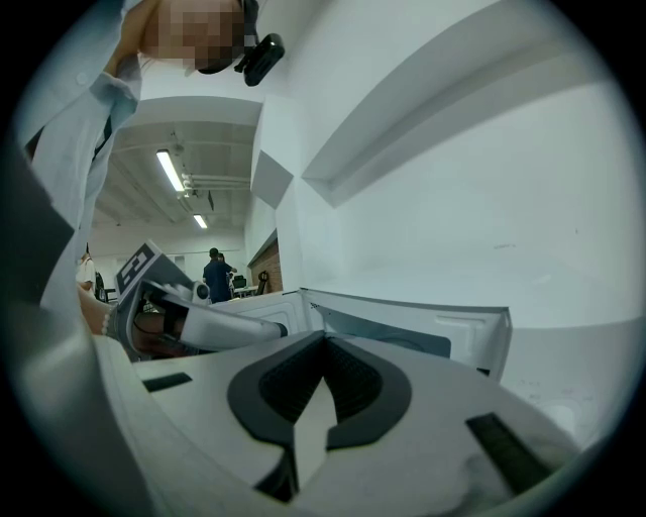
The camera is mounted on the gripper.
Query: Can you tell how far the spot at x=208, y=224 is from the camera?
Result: 401.3cm
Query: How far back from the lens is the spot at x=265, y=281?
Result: 223.3cm
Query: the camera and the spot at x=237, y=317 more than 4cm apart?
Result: Yes
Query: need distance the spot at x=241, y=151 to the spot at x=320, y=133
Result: 227.2cm
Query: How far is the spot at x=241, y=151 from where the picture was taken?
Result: 193.1cm
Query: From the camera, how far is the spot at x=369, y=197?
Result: 50.7cm
